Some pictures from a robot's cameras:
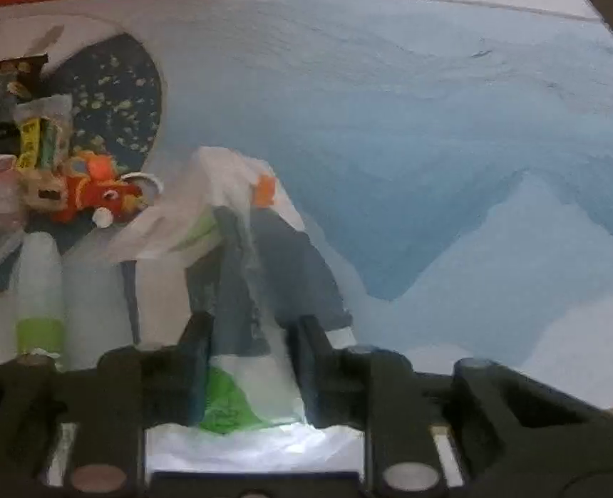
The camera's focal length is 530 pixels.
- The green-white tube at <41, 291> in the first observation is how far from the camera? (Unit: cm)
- It's about 18.1 cm away.
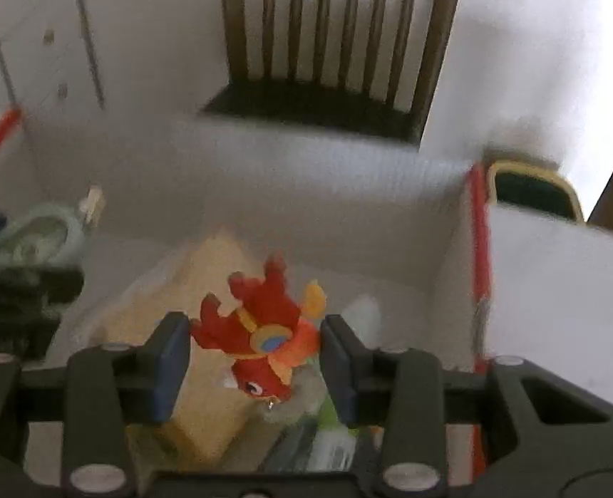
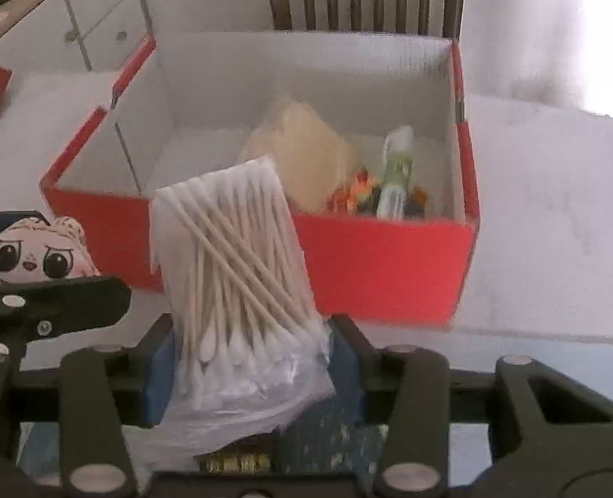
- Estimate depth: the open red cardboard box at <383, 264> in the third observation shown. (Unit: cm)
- The depth is 31.3 cm.
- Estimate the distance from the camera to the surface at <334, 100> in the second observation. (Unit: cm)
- That's 103.9 cm.
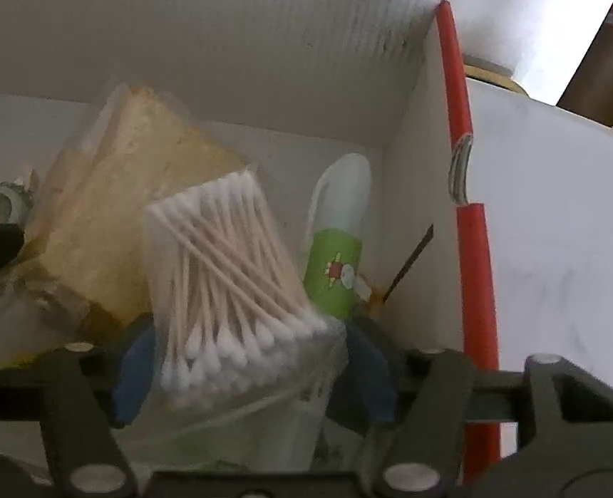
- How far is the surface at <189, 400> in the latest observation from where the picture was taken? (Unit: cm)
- Roughly 12.9 cm from the viewpoint.
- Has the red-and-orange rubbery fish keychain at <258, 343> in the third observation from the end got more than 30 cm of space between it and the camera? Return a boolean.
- False
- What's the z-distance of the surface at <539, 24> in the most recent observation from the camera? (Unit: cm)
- Somewhere near 101.3 cm.
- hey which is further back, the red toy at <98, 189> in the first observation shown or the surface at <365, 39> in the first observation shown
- The surface at <365, 39> in the first observation shown is the farther one.
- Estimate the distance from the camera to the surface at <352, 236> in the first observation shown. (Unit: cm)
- Close to 22.2 cm.
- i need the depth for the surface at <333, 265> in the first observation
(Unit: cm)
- That's 21.4 cm.
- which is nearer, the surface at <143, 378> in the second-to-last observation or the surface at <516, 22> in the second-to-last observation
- That's the surface at <143, 378> in the second-to-last observation.
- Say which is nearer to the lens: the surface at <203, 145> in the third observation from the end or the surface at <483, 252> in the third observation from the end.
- That would be the surface at <483, 252> in the third observation from the end.
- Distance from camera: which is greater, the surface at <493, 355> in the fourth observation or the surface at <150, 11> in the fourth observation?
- It's the surface at <150, 11> in the fourth observation.
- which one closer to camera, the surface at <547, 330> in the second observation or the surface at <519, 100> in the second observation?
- The nearer one is the surface at <547, 330> in the second observation.
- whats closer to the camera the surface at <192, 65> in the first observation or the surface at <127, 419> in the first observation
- The surface at <127, 419> in the first observation is nearer.
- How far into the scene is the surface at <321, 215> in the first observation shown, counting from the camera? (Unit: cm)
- Somewhere near 22.8 cm.
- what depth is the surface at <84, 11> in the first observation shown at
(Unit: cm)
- Looks like 31.9 cm.
